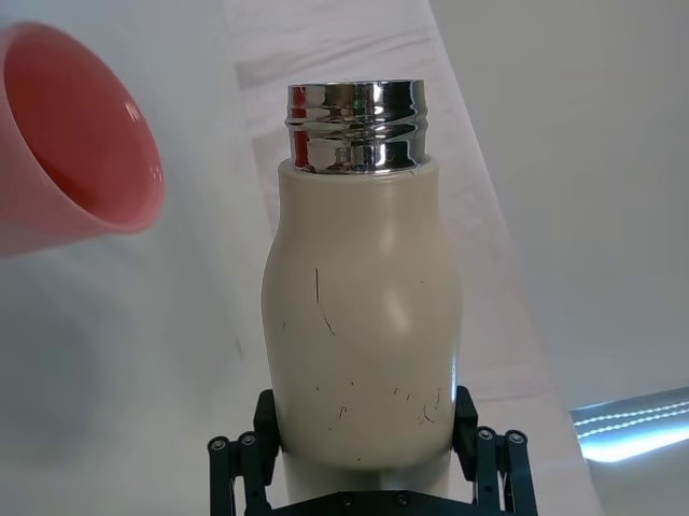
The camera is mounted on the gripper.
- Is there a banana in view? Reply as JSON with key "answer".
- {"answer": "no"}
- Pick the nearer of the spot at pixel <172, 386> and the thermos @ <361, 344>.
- the thermos @ <361, 344>
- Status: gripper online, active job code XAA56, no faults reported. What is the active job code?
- XAA56
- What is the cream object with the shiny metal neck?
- It is a bottle without its cap.
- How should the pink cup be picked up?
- Grip it gently around its outer sides, without squeezing too hard.
